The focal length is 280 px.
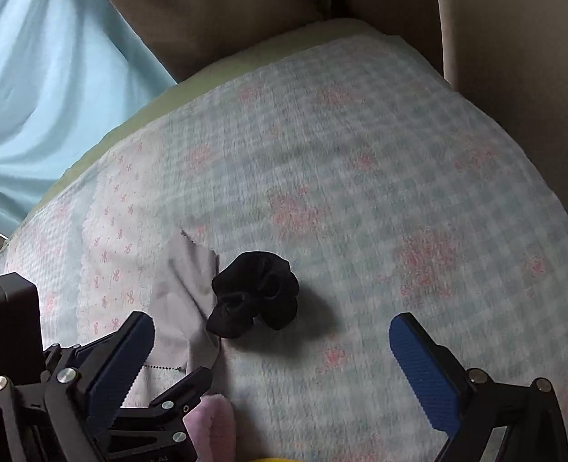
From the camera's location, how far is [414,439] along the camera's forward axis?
0.131 metres

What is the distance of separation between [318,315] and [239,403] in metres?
0.093

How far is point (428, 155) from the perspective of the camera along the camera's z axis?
0.216 metres

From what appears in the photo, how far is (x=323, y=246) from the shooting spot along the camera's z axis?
0.718ft

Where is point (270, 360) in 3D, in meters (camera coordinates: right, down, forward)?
(-0.009, 0.097, 0.194)

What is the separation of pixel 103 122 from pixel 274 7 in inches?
25.32

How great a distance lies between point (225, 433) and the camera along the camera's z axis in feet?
0.497

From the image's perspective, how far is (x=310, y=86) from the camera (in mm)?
308

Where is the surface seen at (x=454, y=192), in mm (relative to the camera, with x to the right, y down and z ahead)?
(138, -32, 195)

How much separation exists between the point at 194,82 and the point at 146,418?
511 millimetres

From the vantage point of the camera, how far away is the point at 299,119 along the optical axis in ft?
0.951

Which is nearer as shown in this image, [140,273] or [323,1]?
[140,273]

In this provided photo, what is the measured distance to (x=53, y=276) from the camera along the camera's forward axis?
37.2 centimetres

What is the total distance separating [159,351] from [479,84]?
0.629 metres

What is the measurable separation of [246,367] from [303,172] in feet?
0.580

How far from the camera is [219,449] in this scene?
143 millimetres

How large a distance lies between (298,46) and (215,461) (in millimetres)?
511

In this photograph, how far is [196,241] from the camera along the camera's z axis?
27.1 centimetres

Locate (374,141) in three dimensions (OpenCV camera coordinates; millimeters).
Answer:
(85, -83, 242)

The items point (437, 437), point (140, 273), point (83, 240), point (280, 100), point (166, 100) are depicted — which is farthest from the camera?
point (166, 100)

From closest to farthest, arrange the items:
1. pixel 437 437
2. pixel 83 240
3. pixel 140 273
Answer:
pixel 437 437 → pixel 140 273 → pixel 83 240

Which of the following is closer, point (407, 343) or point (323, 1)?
point (407, 343)

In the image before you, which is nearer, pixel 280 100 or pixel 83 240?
pixel 280 100
